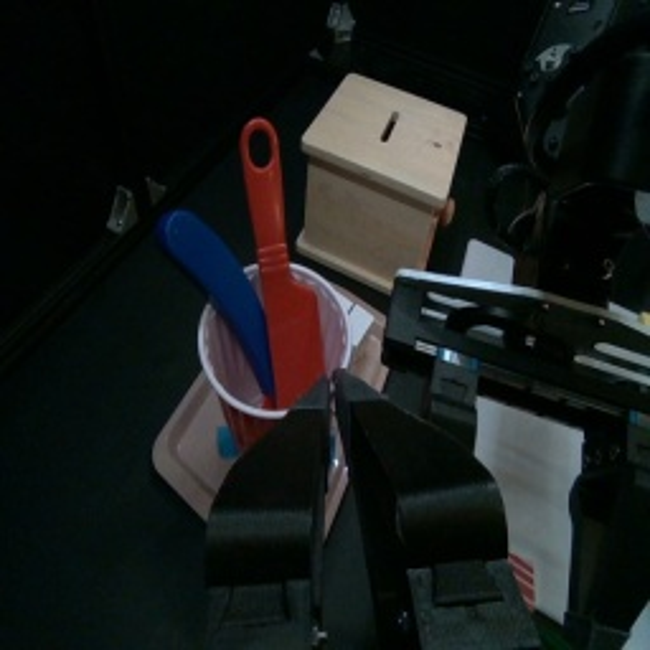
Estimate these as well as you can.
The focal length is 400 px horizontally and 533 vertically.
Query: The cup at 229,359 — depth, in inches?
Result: approximately 11.7 inches
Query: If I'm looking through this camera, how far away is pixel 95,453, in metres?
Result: approximately 0.325 metres
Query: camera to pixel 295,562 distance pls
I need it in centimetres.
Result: approximately 6.9 centimetres
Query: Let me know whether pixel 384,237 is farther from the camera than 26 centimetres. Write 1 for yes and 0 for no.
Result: 1
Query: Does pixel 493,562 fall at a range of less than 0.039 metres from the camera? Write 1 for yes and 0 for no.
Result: 0
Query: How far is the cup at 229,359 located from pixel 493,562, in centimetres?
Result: approximately 24.8 centimetres
